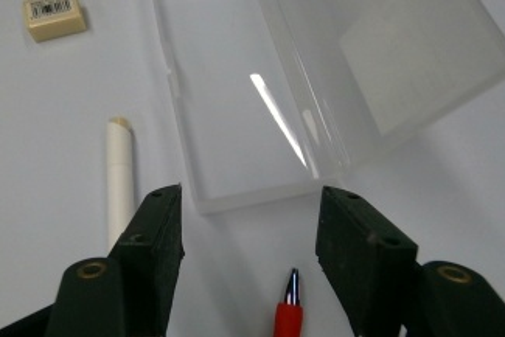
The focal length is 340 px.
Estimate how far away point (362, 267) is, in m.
0.08
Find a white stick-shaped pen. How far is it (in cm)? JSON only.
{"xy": [120, 174], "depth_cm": 16.5}
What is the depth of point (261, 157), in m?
0.18
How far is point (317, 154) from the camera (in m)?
0.18
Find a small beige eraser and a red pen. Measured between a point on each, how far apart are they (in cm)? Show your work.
Small beige eraser: pixel (55, 17), depth ~ 20.0 cm
Red pen: pixel (288, 330), depth ~ 14.0 cm
Difference across the image ~ 20.4 cm
Depth difference = 20.0 - 14.0 = 6.0 cm
Total distance = sqrt(difference across the image**2 + depth difference**2) = sqrt(20.4**2 + 6.0**2) = 21.3 cm
